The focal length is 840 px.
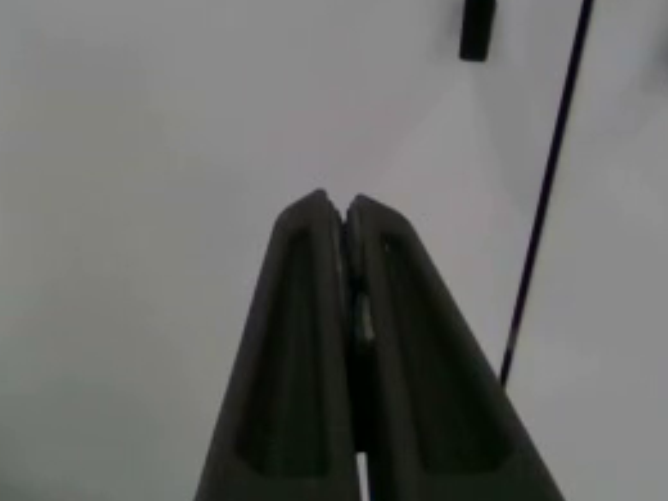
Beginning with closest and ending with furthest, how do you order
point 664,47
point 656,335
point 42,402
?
1. point 664,47
2. point 656,335
3. point 42,402

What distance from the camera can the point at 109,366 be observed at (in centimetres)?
52.4

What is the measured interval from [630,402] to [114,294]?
295 mm

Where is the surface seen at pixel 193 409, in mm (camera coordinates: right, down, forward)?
(-91, 103, 533)

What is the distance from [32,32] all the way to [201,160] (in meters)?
0.099

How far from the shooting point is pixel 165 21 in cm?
36.5

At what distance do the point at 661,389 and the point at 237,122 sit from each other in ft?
0.862

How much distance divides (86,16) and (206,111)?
0.069m

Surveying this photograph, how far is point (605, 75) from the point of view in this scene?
34.9cm

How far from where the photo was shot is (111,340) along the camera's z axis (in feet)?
1.665

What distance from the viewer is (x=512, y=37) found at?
0.343 meters

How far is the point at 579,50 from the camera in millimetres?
348

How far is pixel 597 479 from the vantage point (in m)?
0.503

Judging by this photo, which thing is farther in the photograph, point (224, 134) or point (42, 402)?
point (42, 402)

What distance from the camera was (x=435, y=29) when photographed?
1.133 ft

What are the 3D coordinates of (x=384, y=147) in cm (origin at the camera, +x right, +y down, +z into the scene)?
(2.2, -4.7, 38.5)

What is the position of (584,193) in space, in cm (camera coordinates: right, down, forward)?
(11.3, -2.6, 38.5)

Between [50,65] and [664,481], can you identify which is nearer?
[50,65]

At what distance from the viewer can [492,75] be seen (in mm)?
355

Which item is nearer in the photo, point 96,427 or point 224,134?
point 224,134

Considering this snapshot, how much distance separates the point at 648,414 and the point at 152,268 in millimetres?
284

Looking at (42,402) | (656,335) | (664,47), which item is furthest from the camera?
(42,402)

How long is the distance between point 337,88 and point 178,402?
255 millimetres
